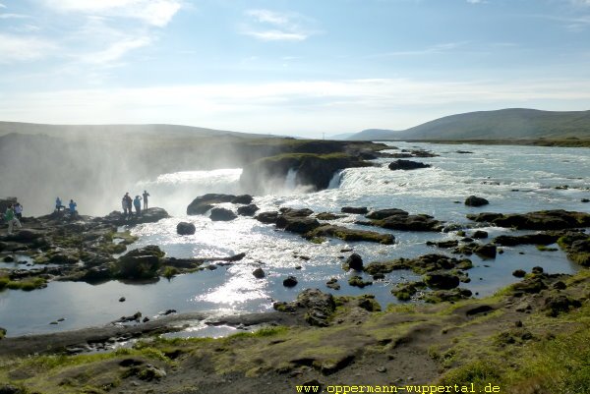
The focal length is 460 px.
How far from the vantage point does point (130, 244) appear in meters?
48.5

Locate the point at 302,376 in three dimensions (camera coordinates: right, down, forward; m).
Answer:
(0.27, 6.47, 16.59)

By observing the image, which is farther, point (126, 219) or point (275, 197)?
point (275, 197)

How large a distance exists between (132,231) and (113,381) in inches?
1560

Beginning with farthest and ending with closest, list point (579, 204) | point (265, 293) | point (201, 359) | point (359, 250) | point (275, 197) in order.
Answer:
point (275, 197) > point (579, 204) > point (359, 250) > point (265, 293) > point (201, 359)

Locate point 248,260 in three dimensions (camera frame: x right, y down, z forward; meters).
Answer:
(-4.07, 5.57, 40.19)

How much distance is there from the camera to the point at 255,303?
2991 cm

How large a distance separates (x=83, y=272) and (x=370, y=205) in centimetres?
3672

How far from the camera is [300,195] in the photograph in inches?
3056

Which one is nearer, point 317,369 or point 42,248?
point 317,369

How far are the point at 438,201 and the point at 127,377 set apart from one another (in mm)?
49784

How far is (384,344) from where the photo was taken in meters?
18.6

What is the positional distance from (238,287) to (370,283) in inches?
372

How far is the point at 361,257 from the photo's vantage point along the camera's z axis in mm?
38781

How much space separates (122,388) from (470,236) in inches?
1403

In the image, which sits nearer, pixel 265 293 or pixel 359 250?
pixel 265 293

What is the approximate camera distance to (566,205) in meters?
53.8

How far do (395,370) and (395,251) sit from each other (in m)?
25.7

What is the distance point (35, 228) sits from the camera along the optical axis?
5350cm

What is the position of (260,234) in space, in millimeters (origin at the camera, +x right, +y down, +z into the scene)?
(-3851, 4122, 50906)

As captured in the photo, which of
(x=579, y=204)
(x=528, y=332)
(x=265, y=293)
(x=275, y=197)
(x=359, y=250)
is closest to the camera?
(x=528, y=332)

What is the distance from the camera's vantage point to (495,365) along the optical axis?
563 inches

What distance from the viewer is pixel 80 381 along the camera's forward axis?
1775cm
